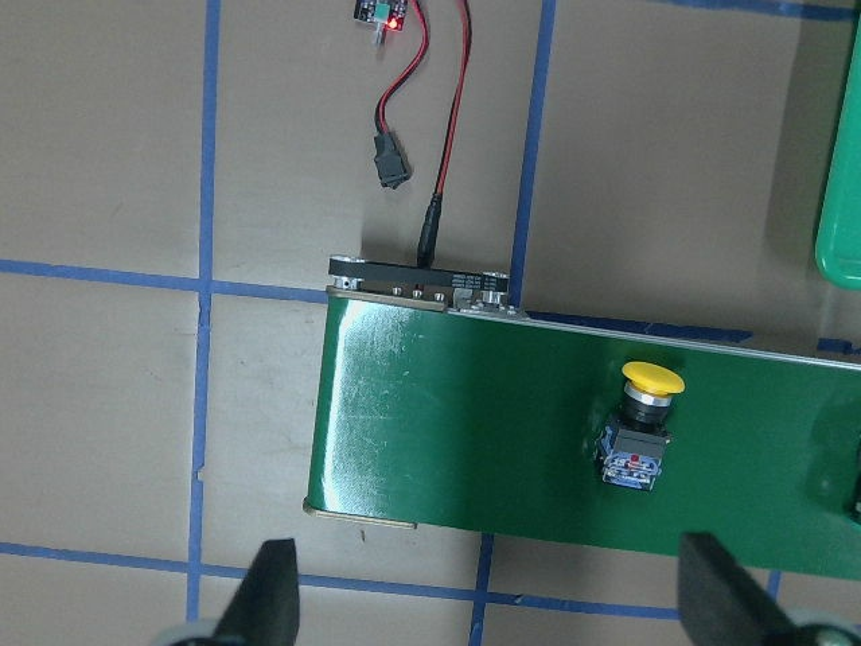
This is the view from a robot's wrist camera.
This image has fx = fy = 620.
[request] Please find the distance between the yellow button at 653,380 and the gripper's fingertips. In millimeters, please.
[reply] 261
